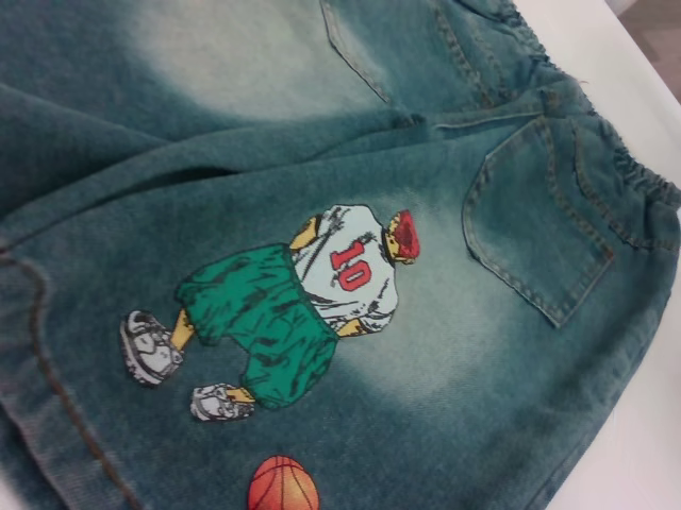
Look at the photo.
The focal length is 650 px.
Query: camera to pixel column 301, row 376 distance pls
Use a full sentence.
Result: Pixel column 301, row 376 has a depth from the camera of 24.6 cm.
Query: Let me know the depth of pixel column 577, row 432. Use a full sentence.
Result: From the viewpoint of this photo, pixel column 577, row 432 is 31.5 cm away.
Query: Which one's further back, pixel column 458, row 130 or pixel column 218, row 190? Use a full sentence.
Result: In terms of distance to the camera, between pixel column 458, row 130 and pixel column 218, row 190 the larger belongs to pixel column 458, row 130.
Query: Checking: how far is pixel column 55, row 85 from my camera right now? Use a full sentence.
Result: From the viewpoint of this photo, pixel column 55, row 85 is 24.2 cm away.
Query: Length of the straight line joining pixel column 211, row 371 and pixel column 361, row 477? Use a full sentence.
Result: Taking depth into account, pixel column 211, row 371 and pixel column 361, row 477 are 6.9 cm apart.
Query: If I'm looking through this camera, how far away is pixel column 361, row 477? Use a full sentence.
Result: Along the camera's viewing axis, pixel column 361, row 477 is 24.1 cm out.
